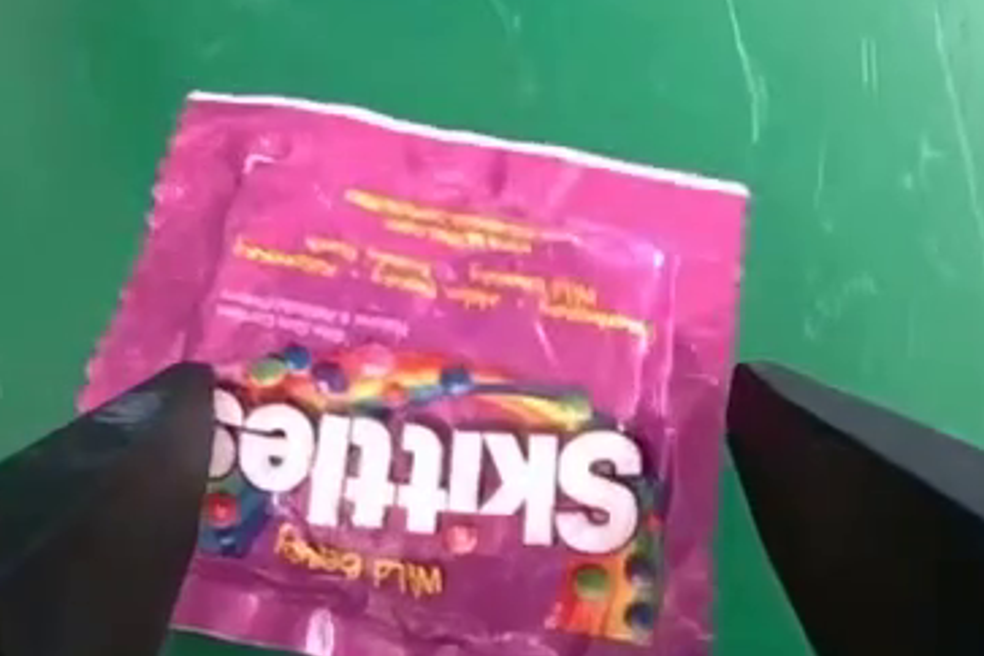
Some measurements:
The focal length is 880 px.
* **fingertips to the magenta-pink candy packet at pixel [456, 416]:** 0.8 cm
